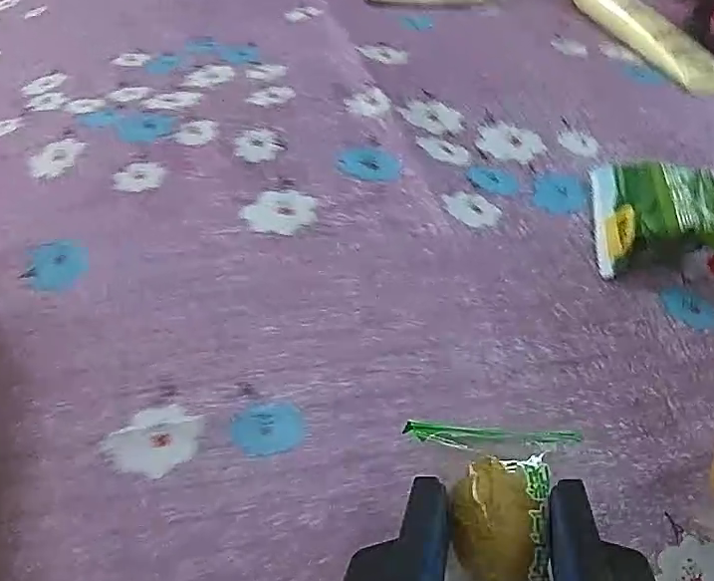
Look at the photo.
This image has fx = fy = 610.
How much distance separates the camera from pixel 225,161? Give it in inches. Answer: 9.3
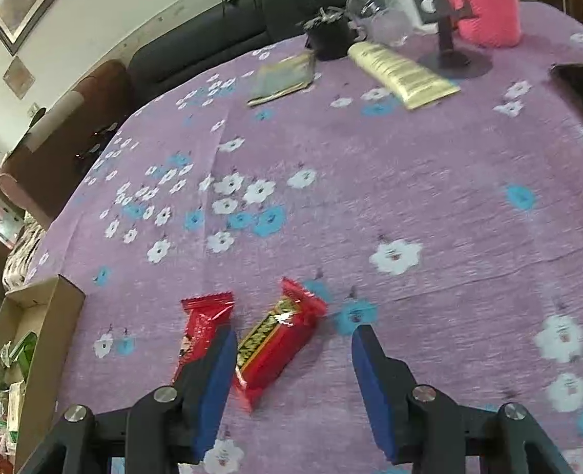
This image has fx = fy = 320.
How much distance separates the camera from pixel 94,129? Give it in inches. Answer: 50.3
